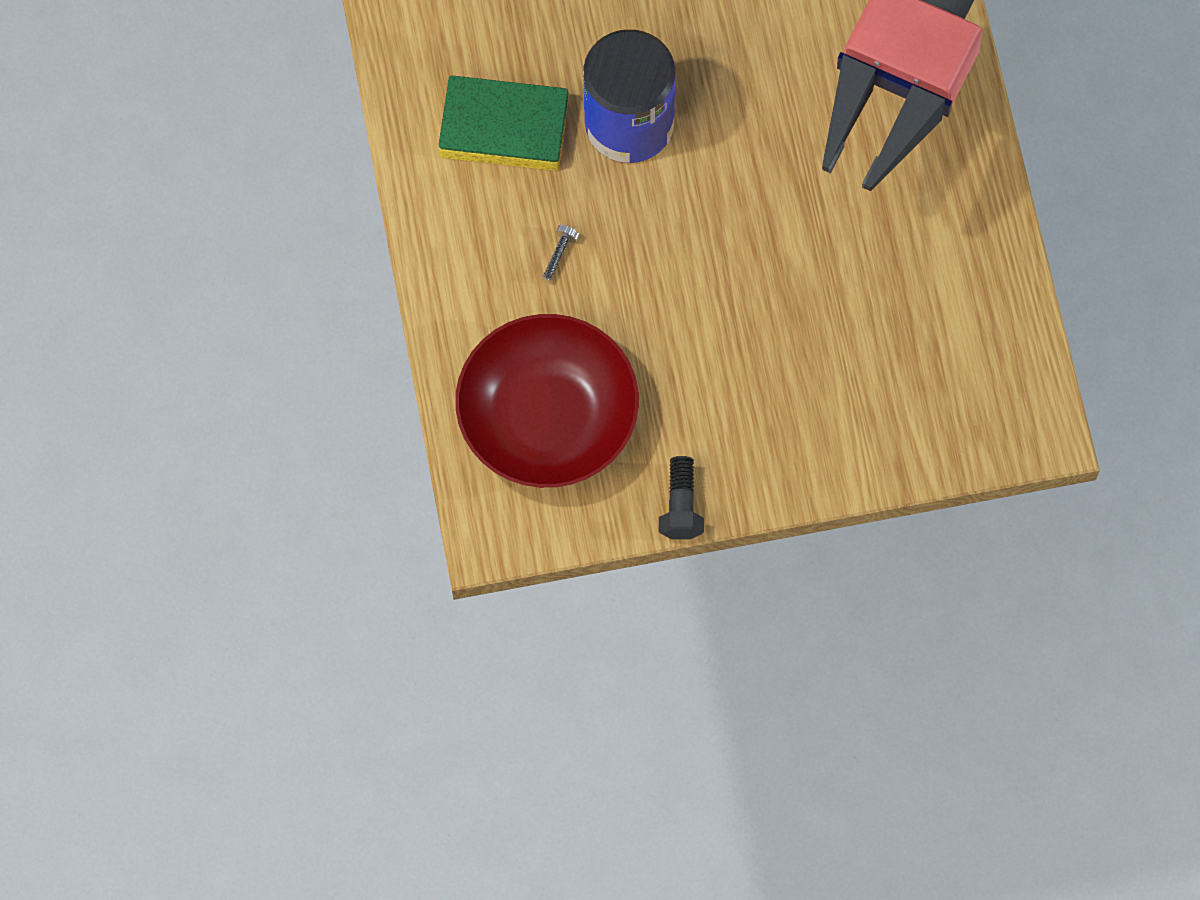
How far is the bowl at (547, 400) from where the picture was taken?
~2.90 meters
Less than 1.7 meters between the lens and the bolt at (564, 240)? (yes/no)
no
i need the depth for the surface at (640, 138)
~2.91 meters
